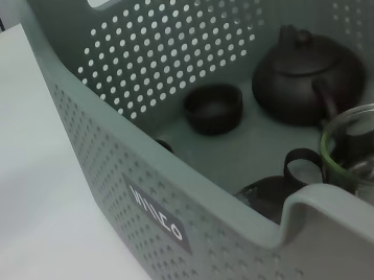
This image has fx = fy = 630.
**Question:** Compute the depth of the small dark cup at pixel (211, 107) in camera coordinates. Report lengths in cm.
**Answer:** 50.9 cm.

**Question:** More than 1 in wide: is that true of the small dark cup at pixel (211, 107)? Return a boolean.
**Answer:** True

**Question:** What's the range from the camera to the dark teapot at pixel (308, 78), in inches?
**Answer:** I'd say 18.3 in.

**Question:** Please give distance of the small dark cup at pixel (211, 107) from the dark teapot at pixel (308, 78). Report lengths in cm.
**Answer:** Looks like 8.0 cm.

